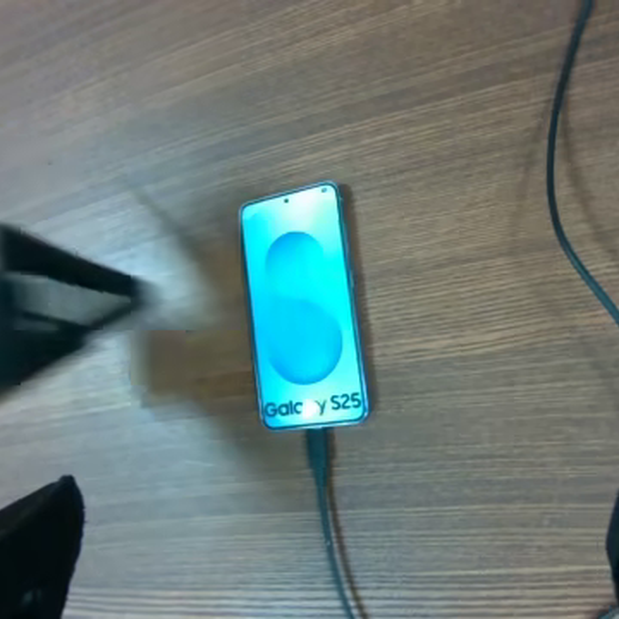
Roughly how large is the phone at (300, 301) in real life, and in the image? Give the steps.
Physical span: about 14.5 cm
Opposite edges: (288, 194), (316, 427)
Span in the image = sqrt((316 - 288)^2 + (427 - 194)^2) = 235 px
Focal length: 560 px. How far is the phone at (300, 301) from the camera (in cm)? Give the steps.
Distance from the camera = focal length * physical span / span in the image = 560 * 14.5 / 235 = 34.6 cm
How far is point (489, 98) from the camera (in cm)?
32.3
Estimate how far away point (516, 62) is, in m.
0.320
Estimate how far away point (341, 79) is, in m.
0.355
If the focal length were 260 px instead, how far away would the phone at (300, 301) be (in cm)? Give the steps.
Distance from the camera = focal length * physical span / span in the image = 260 * 14.5 / 235 = 16.0 cm
